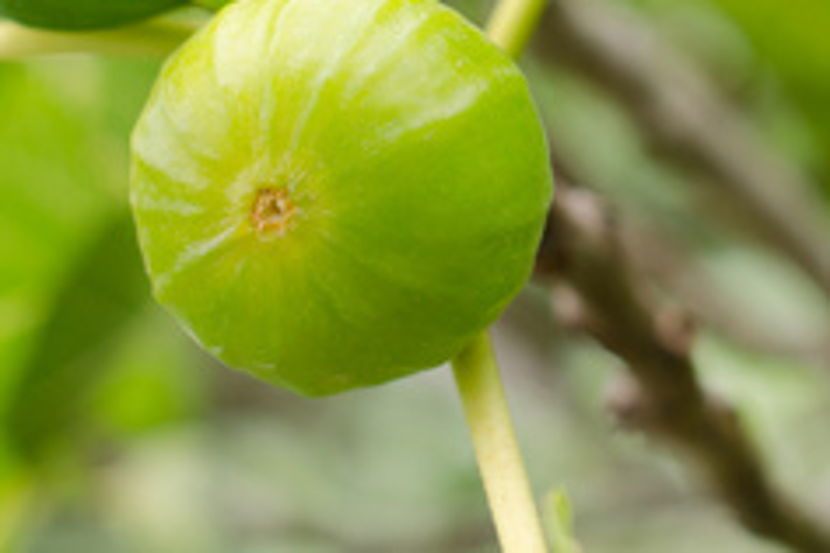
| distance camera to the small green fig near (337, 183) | 0.20 m |
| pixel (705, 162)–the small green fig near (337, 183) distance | 0.22 m |
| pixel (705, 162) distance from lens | 0.42 m |
